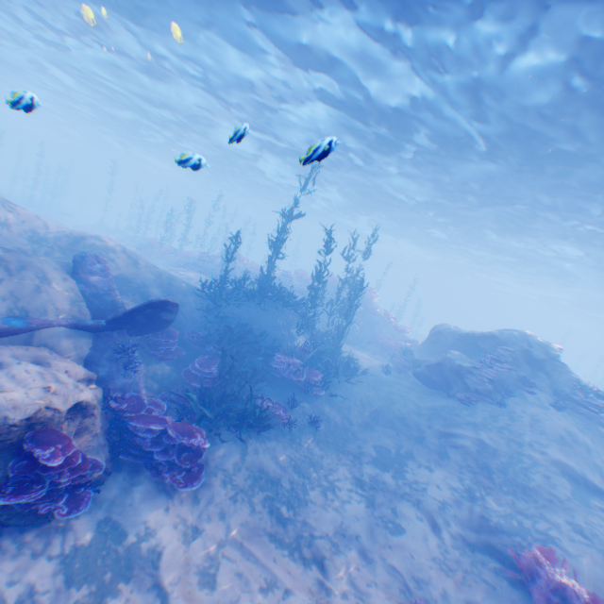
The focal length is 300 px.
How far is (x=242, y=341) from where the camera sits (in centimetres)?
1192

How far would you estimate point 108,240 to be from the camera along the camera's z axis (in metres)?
12.2

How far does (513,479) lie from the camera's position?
8.95 meters

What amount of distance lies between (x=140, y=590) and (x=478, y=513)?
8.05 metres

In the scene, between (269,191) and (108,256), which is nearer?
(108,256)

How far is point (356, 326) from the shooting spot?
73.7 ft

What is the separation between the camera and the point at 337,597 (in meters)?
5.80

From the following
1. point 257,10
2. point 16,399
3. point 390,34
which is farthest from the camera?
point 257,10

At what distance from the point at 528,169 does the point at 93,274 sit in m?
19.9

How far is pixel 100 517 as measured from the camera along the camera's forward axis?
5.70 meters

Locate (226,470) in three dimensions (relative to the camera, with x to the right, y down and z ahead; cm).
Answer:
(-192, 430, 771)

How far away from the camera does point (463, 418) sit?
37.0ft

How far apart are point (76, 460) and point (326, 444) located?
22.1 feet

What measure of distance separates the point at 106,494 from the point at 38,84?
4311 centimetres

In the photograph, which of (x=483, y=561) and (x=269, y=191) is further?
(x=269, y=191)

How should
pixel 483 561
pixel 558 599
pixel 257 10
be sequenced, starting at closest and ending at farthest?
pixel 558 599 → pixel 483 561 → pixel 257 10

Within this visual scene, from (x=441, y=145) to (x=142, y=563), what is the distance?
1984 centimetres

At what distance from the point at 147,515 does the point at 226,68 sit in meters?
19.5

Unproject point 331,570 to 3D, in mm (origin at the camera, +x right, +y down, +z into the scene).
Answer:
(631, 5696, 6406)

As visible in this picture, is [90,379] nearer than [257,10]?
Yes

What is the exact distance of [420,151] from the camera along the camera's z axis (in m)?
17.5

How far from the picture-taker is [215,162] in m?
37.8

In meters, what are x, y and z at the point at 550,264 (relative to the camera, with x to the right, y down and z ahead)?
(25.37, -3.80, 30.81)
